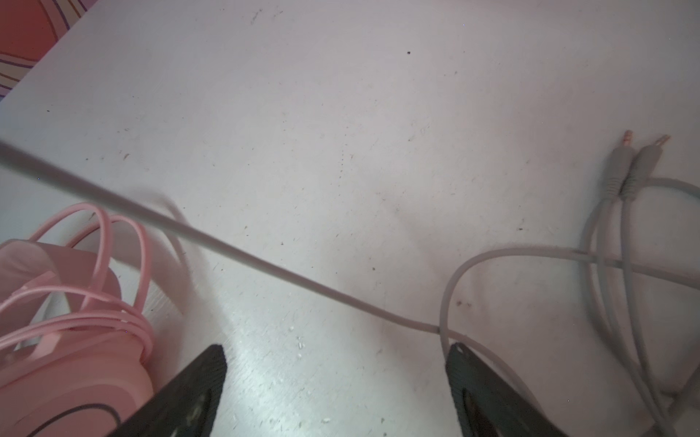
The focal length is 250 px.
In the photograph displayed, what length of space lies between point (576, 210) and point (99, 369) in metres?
0.289

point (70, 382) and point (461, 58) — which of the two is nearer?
point (70, 382)

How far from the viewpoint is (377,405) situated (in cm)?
14.2

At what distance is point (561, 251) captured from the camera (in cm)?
14.1

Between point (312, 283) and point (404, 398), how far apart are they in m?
0.083

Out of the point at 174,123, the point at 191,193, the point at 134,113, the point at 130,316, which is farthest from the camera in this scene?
the point at 134,113

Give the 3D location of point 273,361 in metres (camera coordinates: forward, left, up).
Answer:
(0.163, 0.042, -0.090)

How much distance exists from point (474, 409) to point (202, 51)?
370 millimetres

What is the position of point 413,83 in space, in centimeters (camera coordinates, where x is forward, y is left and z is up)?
(19.8, -6.2, 10.1)

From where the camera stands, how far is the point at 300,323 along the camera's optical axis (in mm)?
166

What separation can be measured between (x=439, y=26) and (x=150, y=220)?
30.2 centimetres

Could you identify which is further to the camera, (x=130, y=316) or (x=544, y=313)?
(x=130, y=316)

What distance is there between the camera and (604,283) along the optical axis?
13.1cm

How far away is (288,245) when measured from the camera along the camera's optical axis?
185mm

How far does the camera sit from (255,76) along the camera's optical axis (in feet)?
0.809

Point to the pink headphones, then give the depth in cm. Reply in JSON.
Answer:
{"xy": [57, 341], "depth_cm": 13.0}

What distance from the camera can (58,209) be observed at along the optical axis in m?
0.264

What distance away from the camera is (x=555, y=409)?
4.83 inches
